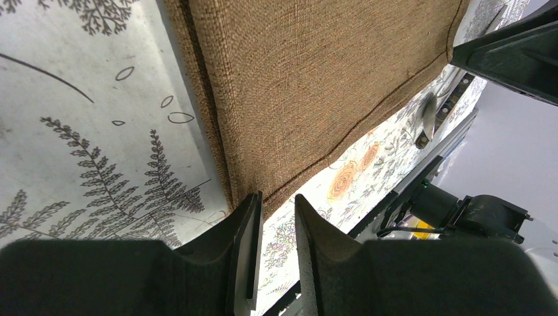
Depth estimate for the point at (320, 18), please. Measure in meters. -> roughly 0.119m
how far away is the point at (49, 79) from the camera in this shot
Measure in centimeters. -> roughly 6.7cm
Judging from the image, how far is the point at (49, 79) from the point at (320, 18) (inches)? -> roughly 3.8in
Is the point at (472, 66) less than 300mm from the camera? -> yes
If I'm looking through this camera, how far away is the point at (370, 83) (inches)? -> roughly 7.1in
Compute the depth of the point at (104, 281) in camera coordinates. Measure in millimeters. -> roughly 31mm
